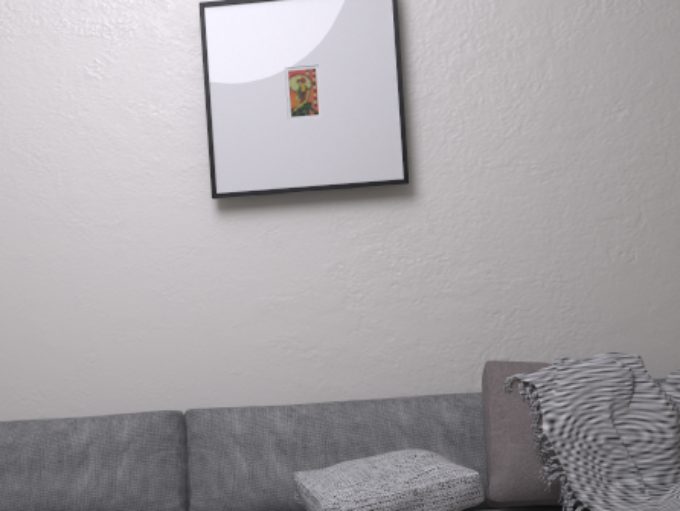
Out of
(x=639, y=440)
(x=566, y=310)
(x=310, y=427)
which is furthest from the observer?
(x=566, y=310)

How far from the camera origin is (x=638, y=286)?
3.97 metres

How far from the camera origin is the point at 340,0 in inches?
156

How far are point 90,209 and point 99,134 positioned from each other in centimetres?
23

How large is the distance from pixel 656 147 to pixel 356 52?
91cm

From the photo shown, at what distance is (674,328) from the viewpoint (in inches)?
156

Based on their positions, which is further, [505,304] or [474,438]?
[505,304]

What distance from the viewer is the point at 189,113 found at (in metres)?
4.04

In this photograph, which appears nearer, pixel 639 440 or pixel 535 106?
pixel 639 440

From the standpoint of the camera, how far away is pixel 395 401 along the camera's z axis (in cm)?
370

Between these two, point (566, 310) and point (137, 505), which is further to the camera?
point (566, 310)

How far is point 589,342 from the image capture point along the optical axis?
3.97 metres

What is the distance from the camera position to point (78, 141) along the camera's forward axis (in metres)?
4.05

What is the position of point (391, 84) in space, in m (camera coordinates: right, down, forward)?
(0.14, -0.49, 3.95)

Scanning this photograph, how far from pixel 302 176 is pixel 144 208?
49 centimetres

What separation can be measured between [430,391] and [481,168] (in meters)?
0.67

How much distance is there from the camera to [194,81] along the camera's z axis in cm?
404

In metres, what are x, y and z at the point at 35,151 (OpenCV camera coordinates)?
(-0.92, -0.31, 4.05)

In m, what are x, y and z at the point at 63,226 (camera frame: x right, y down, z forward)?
(-0.84, -0.09, 4.04)

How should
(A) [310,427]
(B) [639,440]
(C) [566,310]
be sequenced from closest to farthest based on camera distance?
(B) [639,440], (A) [310,427], (C) [566,310]

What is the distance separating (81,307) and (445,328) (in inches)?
42.9

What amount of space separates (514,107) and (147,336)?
1.27 meters

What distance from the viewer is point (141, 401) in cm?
401
